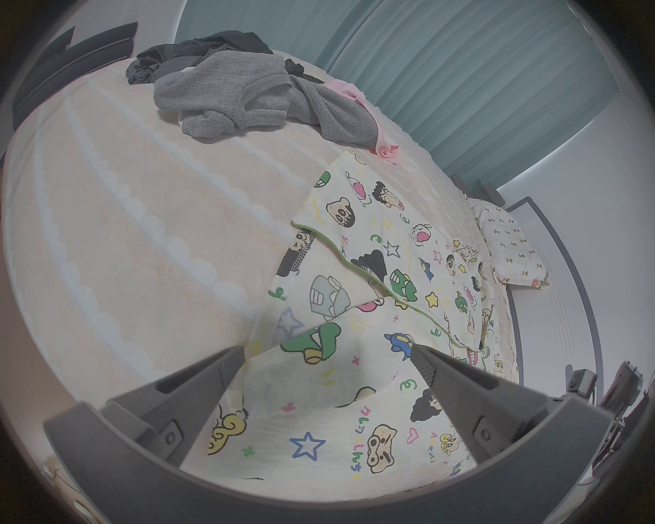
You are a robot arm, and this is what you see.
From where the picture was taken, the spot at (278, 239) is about 6.3 inches away.
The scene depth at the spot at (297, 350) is 4.8 inches.
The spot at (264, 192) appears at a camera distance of 6.9 inches.
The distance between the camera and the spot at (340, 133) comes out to 11.5 inches.
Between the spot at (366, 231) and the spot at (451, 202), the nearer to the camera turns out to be the spot at (366, 231).
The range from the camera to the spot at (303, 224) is 6.8 inches.
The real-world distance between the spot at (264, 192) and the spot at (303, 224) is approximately 2.2 inches.
